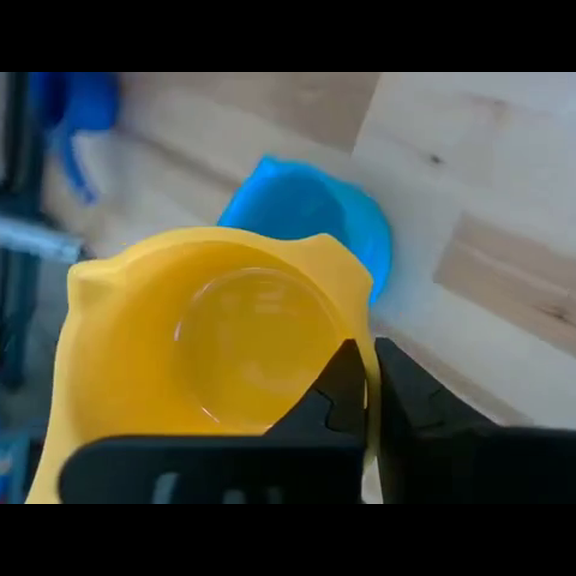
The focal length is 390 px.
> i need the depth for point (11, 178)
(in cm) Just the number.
48
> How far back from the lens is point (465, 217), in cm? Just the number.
18
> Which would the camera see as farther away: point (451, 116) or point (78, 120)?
point (78, 120)
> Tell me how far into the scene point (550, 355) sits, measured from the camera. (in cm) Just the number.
16
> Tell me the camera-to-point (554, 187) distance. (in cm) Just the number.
16
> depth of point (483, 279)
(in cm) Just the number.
18
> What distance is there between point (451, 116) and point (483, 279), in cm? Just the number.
8
